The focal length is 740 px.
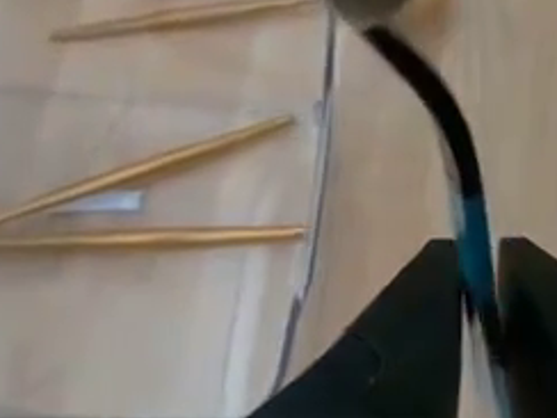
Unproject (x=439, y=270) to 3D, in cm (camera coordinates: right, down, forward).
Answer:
(2.0, 0.8, 9.1)

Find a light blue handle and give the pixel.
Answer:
[466,211]

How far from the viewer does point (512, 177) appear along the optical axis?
0.324 metres

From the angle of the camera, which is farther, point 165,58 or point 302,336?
point 165,58

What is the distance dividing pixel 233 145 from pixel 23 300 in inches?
4.45

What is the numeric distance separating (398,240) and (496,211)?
4.6cm

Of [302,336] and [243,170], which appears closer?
[302,336]

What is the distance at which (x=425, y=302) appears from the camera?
0.081m

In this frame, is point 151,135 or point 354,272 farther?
point 151,135

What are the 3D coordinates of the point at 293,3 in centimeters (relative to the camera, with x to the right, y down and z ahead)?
(0.8, -10.5, 37.5)

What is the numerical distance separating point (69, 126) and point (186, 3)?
84 mm

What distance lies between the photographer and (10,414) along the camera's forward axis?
13.17 inches

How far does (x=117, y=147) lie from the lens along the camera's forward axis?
0.367 m

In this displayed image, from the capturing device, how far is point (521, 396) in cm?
8.7

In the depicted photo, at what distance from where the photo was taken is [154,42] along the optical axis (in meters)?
0.382

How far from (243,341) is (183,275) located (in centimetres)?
4.1

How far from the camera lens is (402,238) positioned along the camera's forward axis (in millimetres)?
325

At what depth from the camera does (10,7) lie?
0.405 metres
